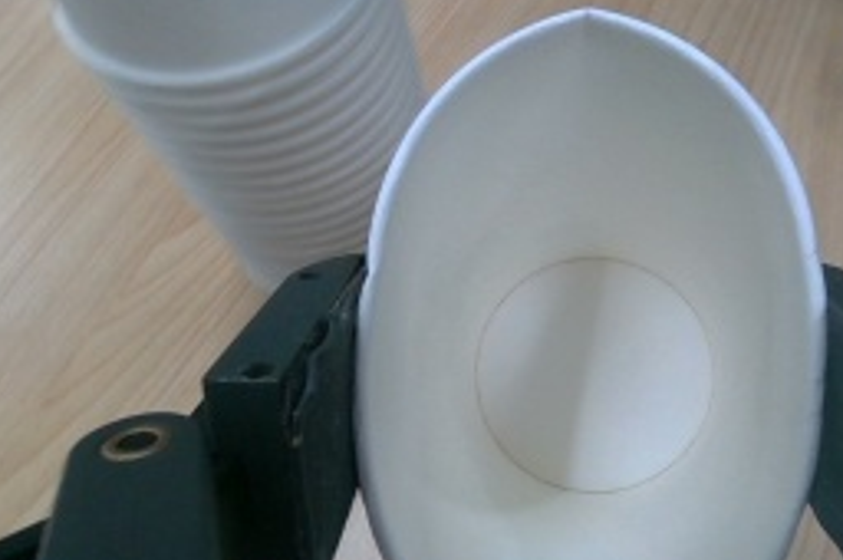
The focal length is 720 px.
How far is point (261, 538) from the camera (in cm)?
7.7
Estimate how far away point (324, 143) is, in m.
0.17
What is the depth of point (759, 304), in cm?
10.0
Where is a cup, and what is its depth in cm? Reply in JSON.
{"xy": [587, 403], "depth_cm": 12.0}
